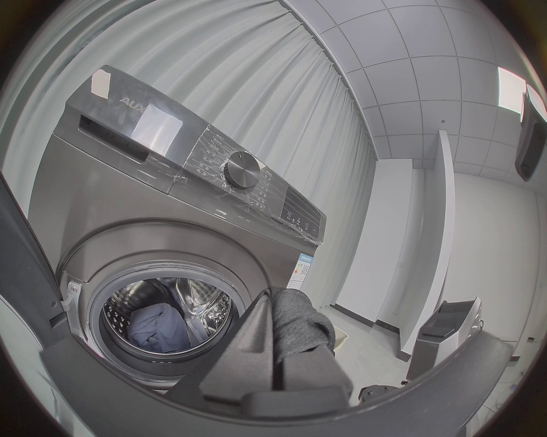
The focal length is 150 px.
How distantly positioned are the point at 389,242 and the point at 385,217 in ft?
1.344

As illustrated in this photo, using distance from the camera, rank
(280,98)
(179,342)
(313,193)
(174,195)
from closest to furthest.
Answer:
(174,195)
(179,342)
(280,98)
(313,193)

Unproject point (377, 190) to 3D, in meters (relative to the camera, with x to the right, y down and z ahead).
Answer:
(1.869, -0.501, 2.286)

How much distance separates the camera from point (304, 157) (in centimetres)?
112.0

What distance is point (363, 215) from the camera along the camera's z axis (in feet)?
7.237

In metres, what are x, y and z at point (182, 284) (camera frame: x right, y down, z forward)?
(-0.321, 0.239, 0.452)

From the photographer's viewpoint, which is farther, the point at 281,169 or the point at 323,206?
the point at 323,206

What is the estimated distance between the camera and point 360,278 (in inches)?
79.02

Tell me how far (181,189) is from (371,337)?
232.1 cm

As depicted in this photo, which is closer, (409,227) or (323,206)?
(323,206)

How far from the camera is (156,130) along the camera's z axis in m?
0.140

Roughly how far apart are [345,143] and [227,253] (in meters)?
1.844

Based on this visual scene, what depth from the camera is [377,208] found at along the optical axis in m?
2.197

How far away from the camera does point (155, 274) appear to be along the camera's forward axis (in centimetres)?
17.2

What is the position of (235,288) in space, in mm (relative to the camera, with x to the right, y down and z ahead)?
(-71, 134, 260)

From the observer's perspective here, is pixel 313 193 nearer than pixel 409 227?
Yes

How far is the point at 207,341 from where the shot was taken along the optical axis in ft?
1.025

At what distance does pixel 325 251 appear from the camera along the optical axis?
5.135ft

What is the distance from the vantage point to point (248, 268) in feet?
0.915

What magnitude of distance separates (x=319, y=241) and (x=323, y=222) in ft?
0.183

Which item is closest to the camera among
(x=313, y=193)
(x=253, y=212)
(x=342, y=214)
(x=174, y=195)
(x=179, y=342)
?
(x=174, y=195)

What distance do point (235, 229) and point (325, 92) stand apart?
5.748 feet

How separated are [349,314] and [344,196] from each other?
181.5 centimetres
